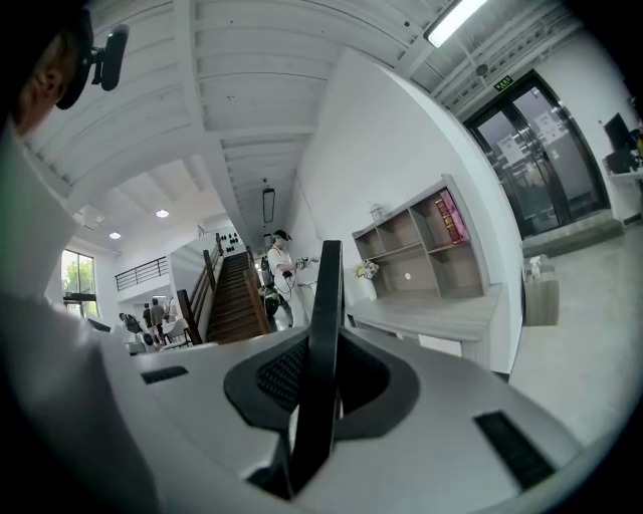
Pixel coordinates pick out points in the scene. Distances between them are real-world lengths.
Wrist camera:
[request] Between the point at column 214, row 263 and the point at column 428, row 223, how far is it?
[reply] About 608.9 cm
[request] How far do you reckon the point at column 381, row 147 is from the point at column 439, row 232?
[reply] About 71.3 cm
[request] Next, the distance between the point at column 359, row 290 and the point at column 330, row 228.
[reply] About 88.2 cm
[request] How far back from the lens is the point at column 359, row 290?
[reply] About 175.7 cm
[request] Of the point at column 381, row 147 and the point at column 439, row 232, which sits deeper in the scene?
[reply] The point at column 381, row 147
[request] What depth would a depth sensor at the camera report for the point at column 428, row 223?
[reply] About 80.8 cm
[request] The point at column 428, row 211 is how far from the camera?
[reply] About 78.4 cm
